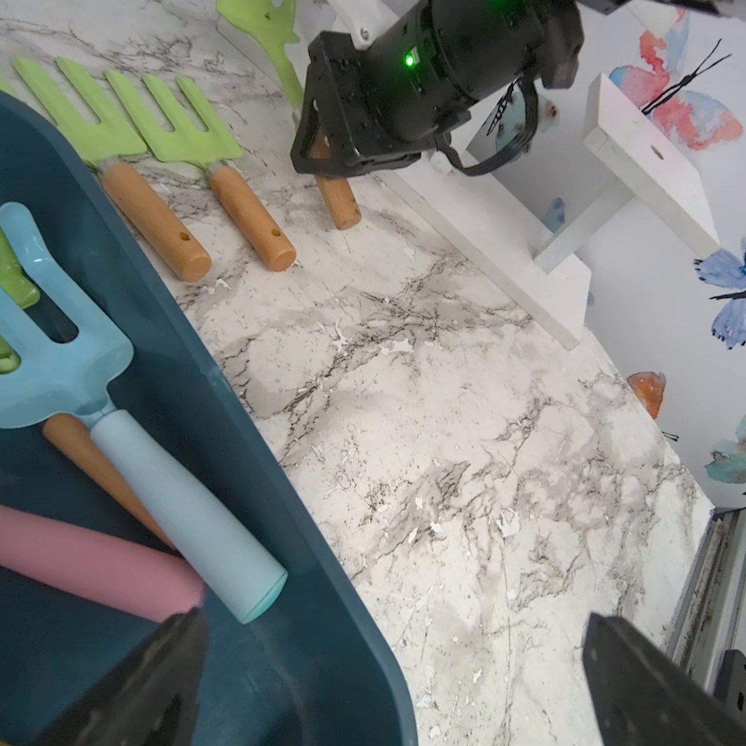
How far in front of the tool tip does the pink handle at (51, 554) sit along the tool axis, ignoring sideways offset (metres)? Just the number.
0.064
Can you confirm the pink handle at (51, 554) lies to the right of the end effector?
No
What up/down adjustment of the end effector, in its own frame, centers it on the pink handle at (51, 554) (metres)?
down 0.047
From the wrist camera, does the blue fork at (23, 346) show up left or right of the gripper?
left
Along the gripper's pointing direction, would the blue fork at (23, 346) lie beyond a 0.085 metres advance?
Yes
